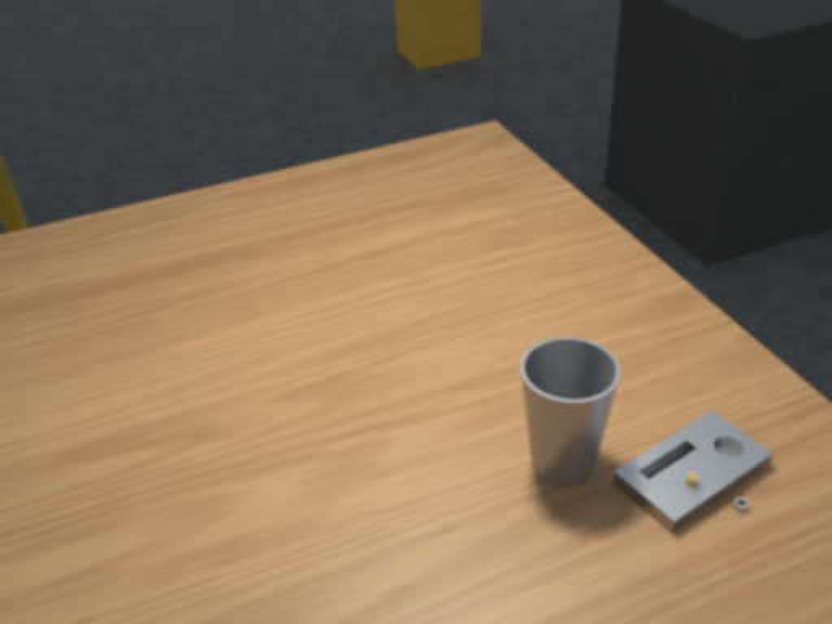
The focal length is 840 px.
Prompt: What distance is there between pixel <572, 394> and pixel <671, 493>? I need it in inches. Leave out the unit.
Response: 4.1

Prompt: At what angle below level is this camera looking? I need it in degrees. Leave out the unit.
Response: 37

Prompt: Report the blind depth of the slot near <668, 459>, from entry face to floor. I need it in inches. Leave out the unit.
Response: 0.5

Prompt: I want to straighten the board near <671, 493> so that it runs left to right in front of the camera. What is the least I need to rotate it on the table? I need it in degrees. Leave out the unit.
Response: 34

